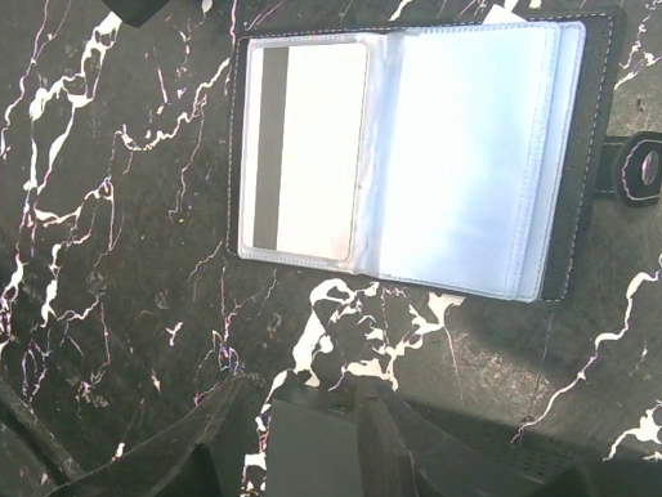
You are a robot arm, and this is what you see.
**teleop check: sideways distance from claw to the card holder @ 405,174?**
Right: 4.1 centimetres

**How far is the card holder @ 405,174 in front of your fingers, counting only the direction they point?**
10.0 centimetres

